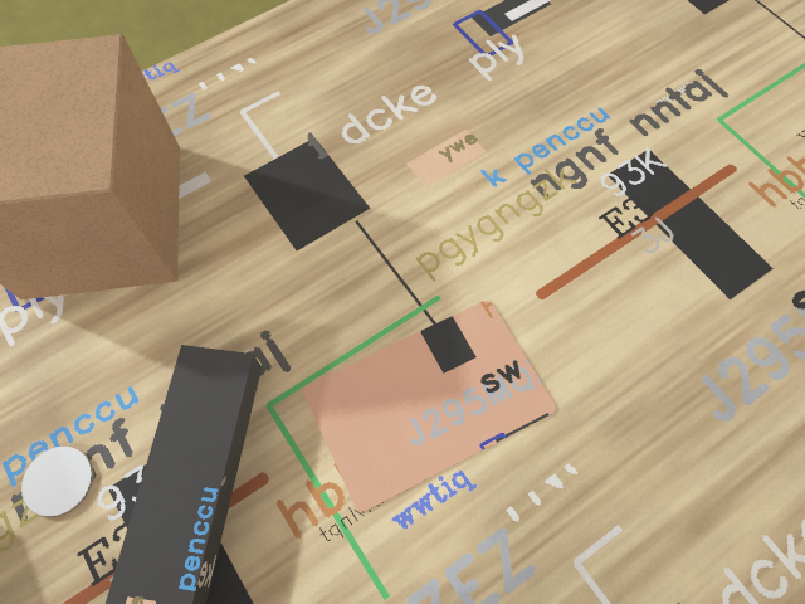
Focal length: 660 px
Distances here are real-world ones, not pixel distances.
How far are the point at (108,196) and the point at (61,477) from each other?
approximately 10.8 cm
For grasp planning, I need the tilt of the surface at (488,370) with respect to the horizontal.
approximately 0°
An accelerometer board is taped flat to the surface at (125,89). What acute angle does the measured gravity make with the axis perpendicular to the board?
approximately 89°
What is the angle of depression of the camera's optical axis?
approximately 65°
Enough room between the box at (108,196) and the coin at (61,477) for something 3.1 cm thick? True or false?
true
